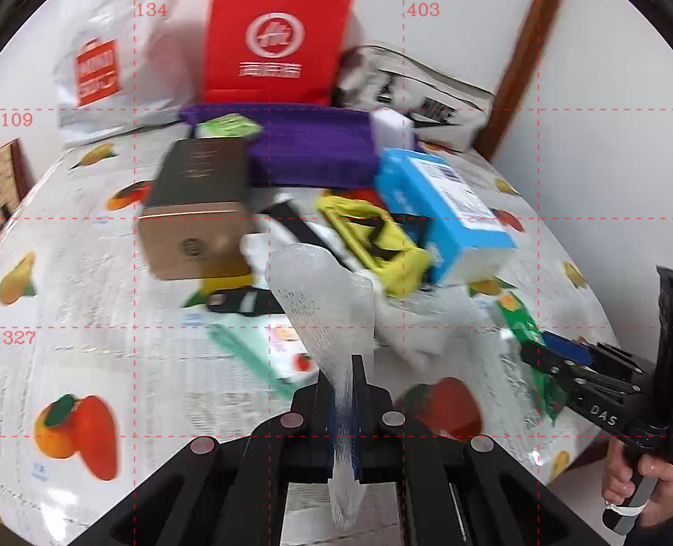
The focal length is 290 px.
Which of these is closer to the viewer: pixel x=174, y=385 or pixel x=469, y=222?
pixel x=174, y=385
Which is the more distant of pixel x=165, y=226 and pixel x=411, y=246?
pixel x=411, y=246
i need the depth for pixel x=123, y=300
6.7 inches
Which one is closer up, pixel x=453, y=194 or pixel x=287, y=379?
pixel x=287, y=379
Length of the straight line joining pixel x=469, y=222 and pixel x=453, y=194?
1.7 inches
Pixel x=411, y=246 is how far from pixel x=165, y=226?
8.1 inches
